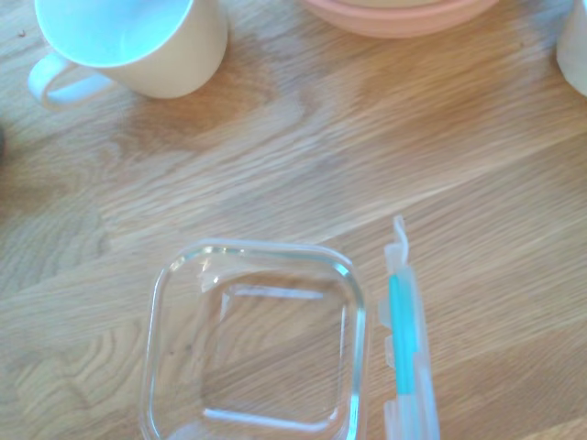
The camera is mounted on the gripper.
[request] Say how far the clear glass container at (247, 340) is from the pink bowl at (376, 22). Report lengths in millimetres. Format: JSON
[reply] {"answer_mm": 220}
